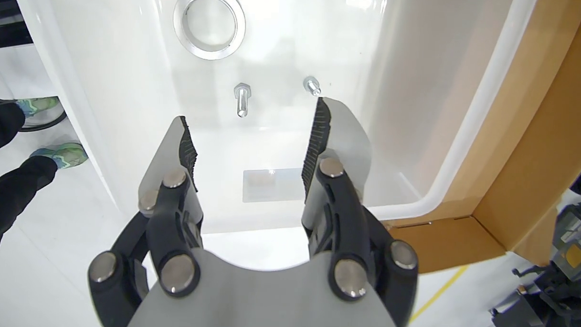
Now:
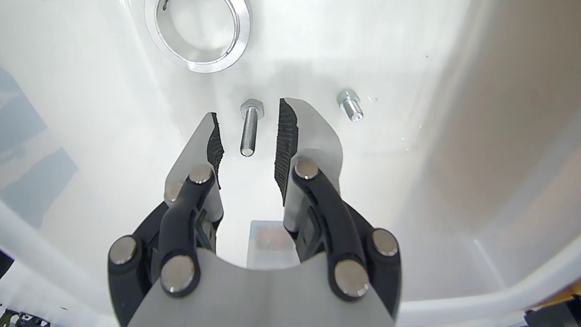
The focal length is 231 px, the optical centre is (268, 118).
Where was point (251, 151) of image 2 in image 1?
[244, 115]
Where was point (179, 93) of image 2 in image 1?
[187, 77]
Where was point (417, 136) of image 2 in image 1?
[360, 111]
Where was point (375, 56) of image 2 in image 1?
[327, 52]
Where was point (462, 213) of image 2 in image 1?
[390, 157]
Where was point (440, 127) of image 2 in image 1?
[375, 103]
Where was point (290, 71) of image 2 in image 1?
[270, 62]
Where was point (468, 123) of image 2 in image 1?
[389, 95]
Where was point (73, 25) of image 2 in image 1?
[111, 22]
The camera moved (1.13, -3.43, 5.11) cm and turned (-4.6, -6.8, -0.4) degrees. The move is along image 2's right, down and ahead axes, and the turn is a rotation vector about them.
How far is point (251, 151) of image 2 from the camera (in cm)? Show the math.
Match in image 1: (244, 115)
Lens distortion: small
Without the rotation = (244, 115) rotated by (4.6, 6.8, 0.4) degrees = (272, 96)
Shift in y = 96 - 151 = -55 px
Pixels from centre = 96 - 118 = -22 px
Depth = (focal length × move down - pixels from centre × move ahead) / shift = (231 × (-3.43) - (-22) × 5.11) / (-55) = (-792.33 - (-112.42)) / (-55) = -679.91 / (-55) = 12.4 cm
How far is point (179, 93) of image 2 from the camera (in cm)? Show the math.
Match in image 1: (187, 77)
Lens distortion: small
Without the rotation = (187, 77) rotated by (4.6, 6.8, 0.4) degrees = (216, 59)
Shift in x = 216 - 179 = 37 px
Pixels from centre = 216 - 268 = -52 px
Depth = (focal length × move right - pixels from centre × move ahead) / shift = (231 × 1.13 - (-52) × 5.11) / 37 = (261.03 - (-265.72)) / 37 = 526.75 / 37 = 14.2 cm
